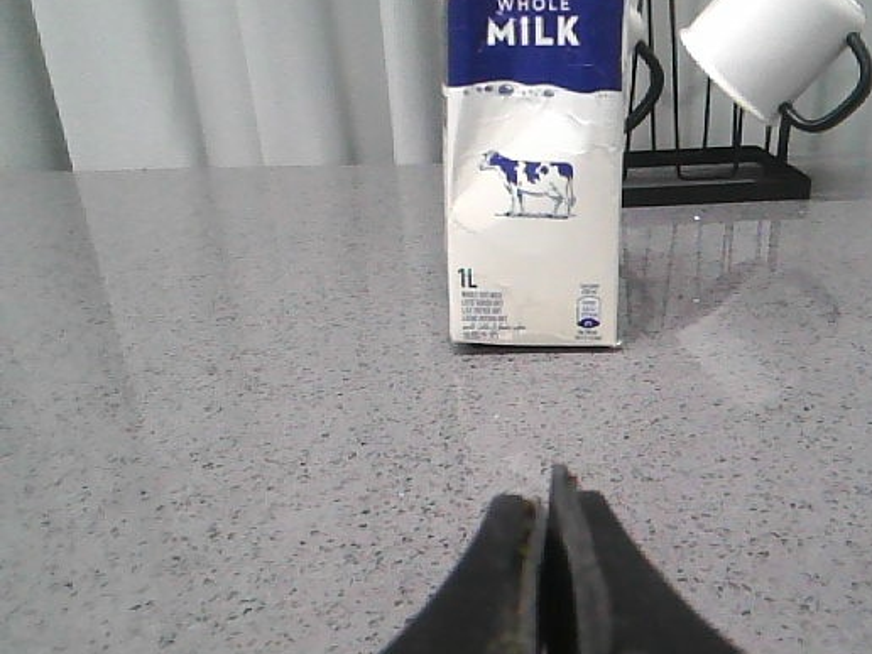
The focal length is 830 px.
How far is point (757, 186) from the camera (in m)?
0.594
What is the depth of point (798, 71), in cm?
53.7
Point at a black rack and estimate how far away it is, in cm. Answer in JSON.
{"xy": [673, 173], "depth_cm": 68.0}
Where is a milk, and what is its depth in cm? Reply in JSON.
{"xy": [534, 59], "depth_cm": 31.8}
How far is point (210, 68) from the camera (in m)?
0.749
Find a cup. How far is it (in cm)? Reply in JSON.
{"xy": [764, 43], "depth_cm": 52.5}
